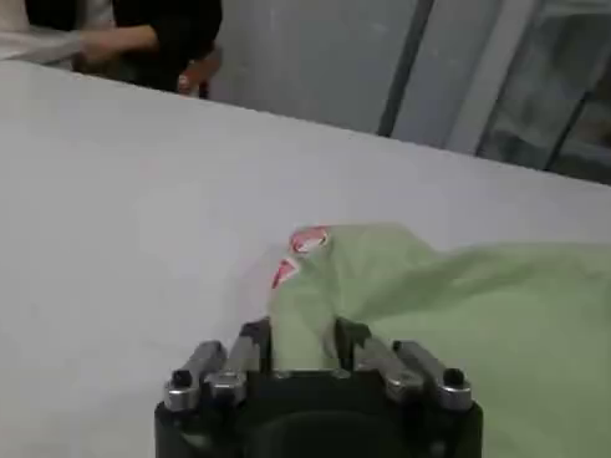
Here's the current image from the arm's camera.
Q1. Could you estimate how far the spot at (227, 125) is from the camera, in mm?
A1. The spot at (227, 125) sits about 504 millimetres away.

Q2. I'm trying to tell which is farther from the camera, the spot at (398, 152) or the spot at (97, 294).
A2. The spot at (398, 152) is farther.

Q3. Guess how far the spot at (29, 278) is from the lens. Use mm.
A3. Looks like 219 millimetres.

Q4. How far from the spot at (398, 152) is the spot at (534, 147), in mm?
A4. Close to 912 millimetres.

Q5. Please compute the straight-line distance between the spot at (227, 125) and the spot at (97, 294). Use mm.
A5. Roughly 329 millimetres in a straight line.

Q6. need distance the spot at (442, 152) to the spot at (304, 171)
Use mm.
A6. It's about 253 millimetres.

